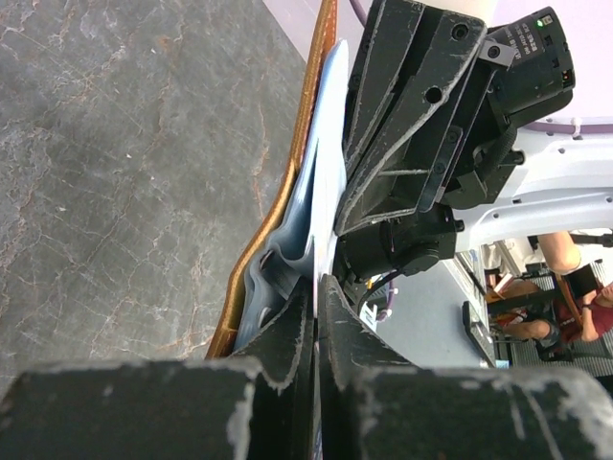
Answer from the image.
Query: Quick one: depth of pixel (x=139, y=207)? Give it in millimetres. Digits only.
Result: 317
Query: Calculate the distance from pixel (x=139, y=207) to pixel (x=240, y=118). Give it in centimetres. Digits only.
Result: 18.4
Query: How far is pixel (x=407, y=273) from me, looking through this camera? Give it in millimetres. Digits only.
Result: 476
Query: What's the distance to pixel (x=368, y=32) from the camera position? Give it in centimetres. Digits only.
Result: 20.7
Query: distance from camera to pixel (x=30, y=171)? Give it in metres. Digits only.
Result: 0.263
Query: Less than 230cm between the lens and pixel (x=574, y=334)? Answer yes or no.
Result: No
